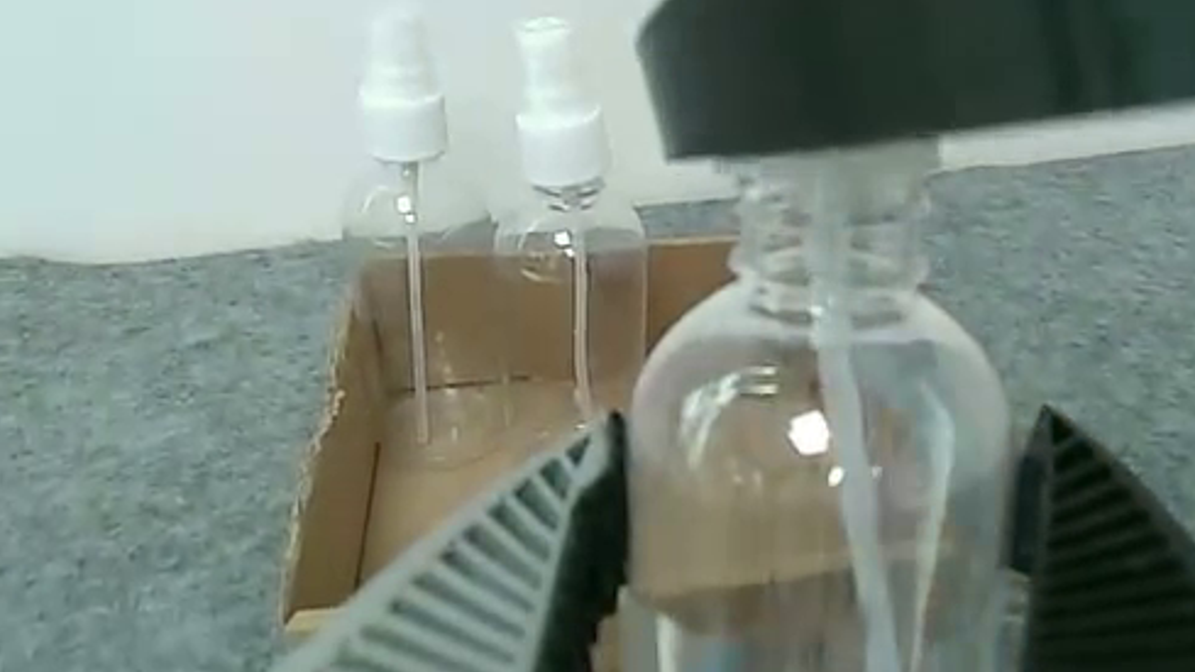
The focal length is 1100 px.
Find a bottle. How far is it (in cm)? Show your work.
Position in the image: (822, 460)
Opposite edges: (630, 489), (1007, 494)
Size in pixels = √((1007 - 630)² + (494 - 489)²) = 377 px
Real size ≈ 4.1 cm
Distance = focal length × real size / size in pixels = 1100 × 4.1 / 377 = 12.0 cm
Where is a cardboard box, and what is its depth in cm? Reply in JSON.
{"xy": [365, 502], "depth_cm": 32.7}
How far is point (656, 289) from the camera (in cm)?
41.3
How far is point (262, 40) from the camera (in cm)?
45.6
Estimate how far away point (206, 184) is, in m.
0.475
